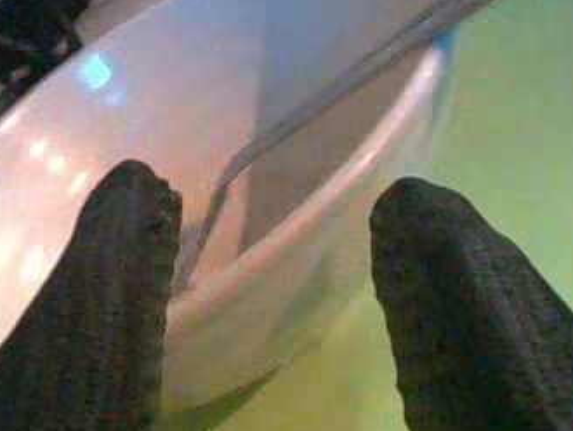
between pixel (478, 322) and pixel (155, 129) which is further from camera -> Farther: pixel (155, 129)
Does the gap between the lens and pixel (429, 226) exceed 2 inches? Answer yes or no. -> Yes
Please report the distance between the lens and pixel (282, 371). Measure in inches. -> 6.8 inches.
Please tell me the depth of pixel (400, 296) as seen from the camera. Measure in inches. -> Looks like 3.6 inches.
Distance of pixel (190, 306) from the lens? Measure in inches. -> I'd say 4.2 inches.
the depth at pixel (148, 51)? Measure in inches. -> The camera is 8.9 inches from pixel (148, 51).
